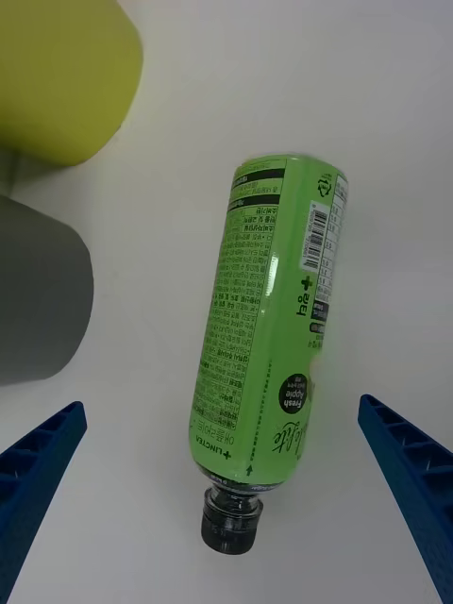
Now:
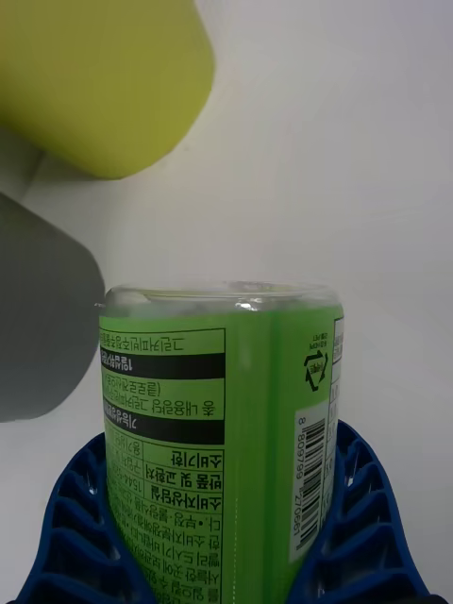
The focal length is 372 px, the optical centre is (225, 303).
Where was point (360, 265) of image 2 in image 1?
hidden
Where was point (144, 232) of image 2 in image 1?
[110, 199]
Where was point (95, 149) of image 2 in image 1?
[56, 137]
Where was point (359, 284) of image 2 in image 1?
hidden
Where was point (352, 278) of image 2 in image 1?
hidden
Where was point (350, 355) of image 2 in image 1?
hidden
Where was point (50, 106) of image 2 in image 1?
[9, 104]
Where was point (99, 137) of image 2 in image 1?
[56, 125]
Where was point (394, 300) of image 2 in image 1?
hidden
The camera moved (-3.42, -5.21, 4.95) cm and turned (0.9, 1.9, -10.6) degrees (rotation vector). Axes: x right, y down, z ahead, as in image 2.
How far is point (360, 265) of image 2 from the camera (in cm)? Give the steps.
In image 1: hidden, so can't triangulate
Estimated depth ≈ 20.3 cm
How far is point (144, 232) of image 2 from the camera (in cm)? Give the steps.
In image 1: (110, 199)
Lens distortion: small
Corrected for the turn = (110, 199) rotated by (-0.9, -1.9, 10.6) degrees = (118, 184)
Shift in y = 184 − 232 = -48 px
Pixels from centre = 184 − 303 = -119 px
Depth = (focal length × move down − pixels from centre × move ahead) / shift = (372 × (-5.21) − (-119) × 4.95) / (-48) = (-1938.12 − (-589.05)) / (-48) = -1349.07 / (-48) = 28.1 cm
